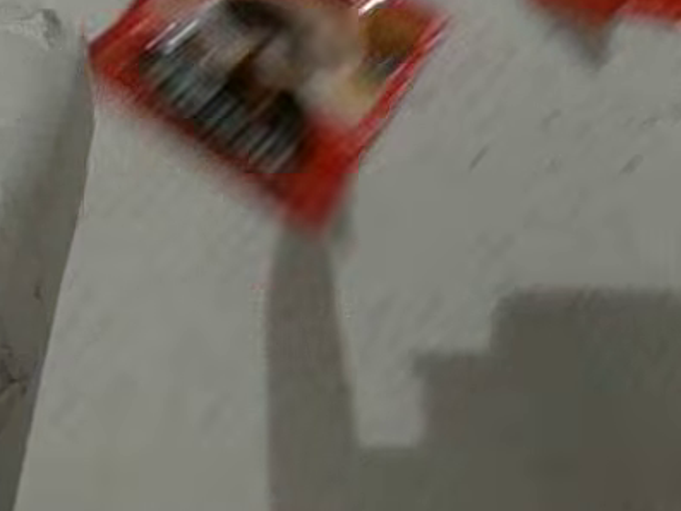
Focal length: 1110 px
How far does the camera sit from the spot at <542, 486>? (in millimetres) A rough figure will do. Leave out the unit. -> 254
Does the spot at <589, 96> fall at a range of less than 130 mm from the camera? Reply YES or NO. -> NO
Is the spot at <601, 386> more than 600 mm from where the picture was taken? Reply YES or NO. -> NO
What's the distance to the spot at <455, 124> from the camera position? (in millimetres) A rough figure will do. Leave out the unit. -> 231
